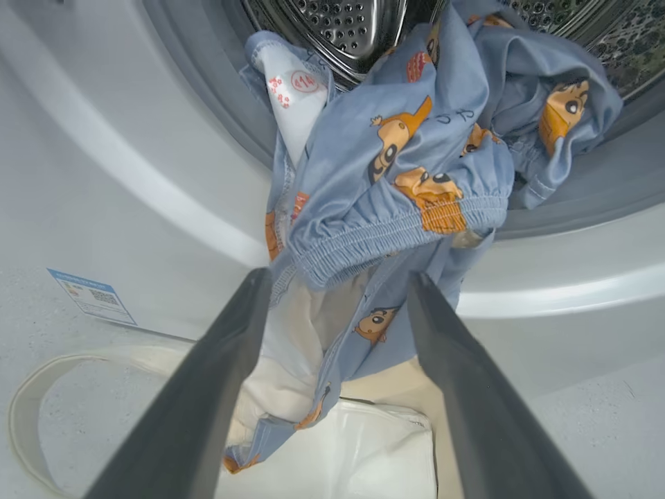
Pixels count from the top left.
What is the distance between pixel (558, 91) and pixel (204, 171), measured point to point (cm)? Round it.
21
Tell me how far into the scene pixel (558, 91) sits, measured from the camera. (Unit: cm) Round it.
17
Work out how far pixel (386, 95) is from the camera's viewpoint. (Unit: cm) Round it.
15
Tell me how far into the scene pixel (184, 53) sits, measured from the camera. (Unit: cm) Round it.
17
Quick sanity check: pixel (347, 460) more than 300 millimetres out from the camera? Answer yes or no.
yes
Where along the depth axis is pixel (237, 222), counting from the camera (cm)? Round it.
26
